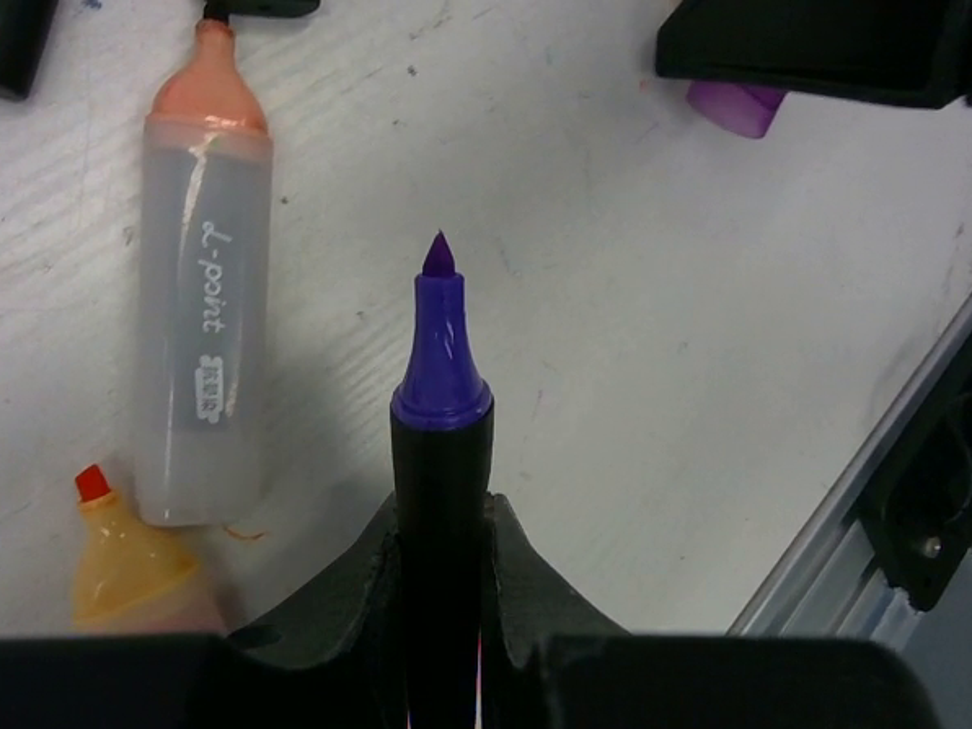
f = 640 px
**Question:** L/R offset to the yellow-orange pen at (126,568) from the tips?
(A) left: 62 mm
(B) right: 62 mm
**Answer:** (A)

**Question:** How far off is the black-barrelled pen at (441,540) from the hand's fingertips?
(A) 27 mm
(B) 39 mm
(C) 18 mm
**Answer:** (B)

